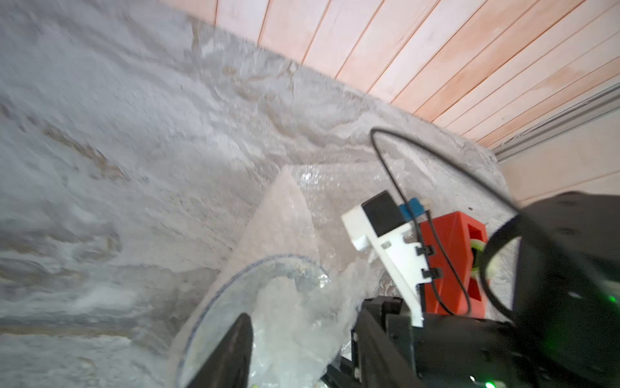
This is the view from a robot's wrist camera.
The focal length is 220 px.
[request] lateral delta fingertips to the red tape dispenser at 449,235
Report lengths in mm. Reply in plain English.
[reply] In the left-right direction, the red tape dispenser at 449,235 is displaced from the claw by 192 millimeters to the right.
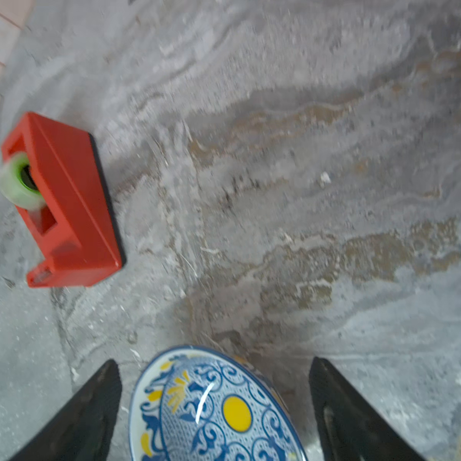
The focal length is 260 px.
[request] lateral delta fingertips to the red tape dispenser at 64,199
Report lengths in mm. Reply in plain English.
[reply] In the left-right direction, the red tape dispenser at 64,199 is displaced from the claw by 146 millimeters to the left.
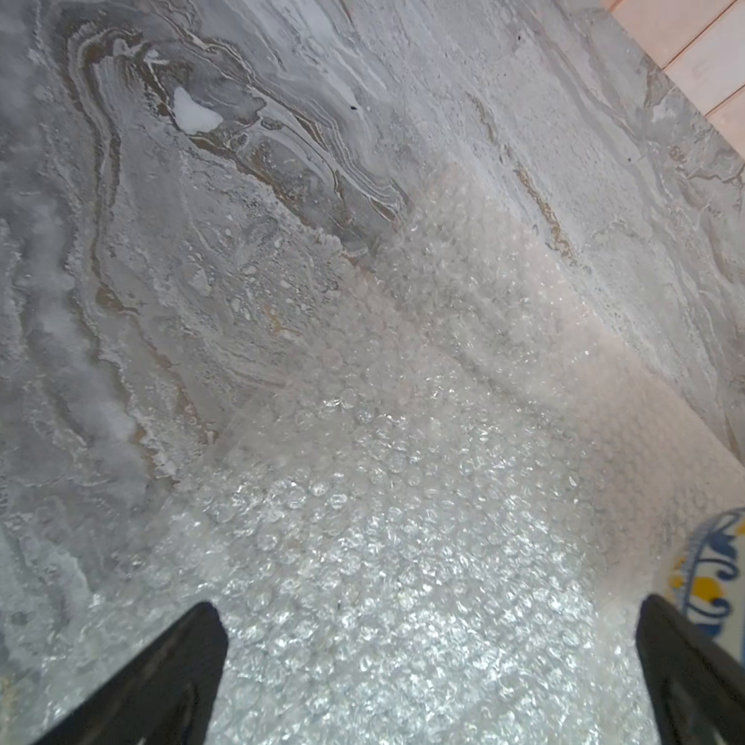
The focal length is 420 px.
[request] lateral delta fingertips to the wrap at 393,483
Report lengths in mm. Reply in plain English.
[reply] In the left-right direction, the wrap at 393,483 is displaced from the claw by 18 millimeters to the left.
